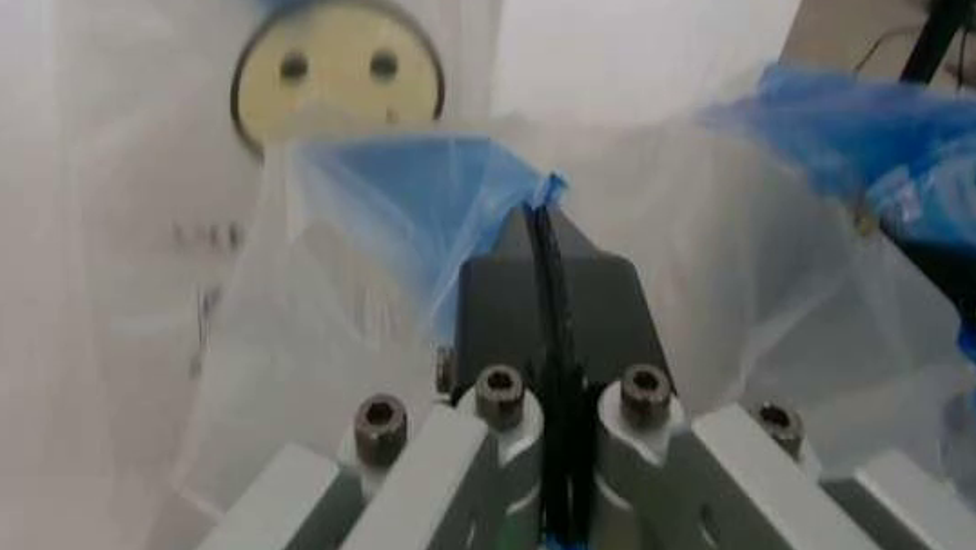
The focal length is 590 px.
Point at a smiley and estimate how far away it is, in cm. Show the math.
Location: (345, 53)
Edge pixels: (233, 86), (433, 48)
Apparent size = √((433 - 233)² + (86 - 48)²) = 204 px
Real size ≈ 12.8 cm
Distance from the camera = focal length × real size / apparent size = 590 × 12.8 / 204 = 37.0 cm
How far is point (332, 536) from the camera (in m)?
0.075
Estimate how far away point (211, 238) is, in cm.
38.8
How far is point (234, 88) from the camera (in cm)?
34.5
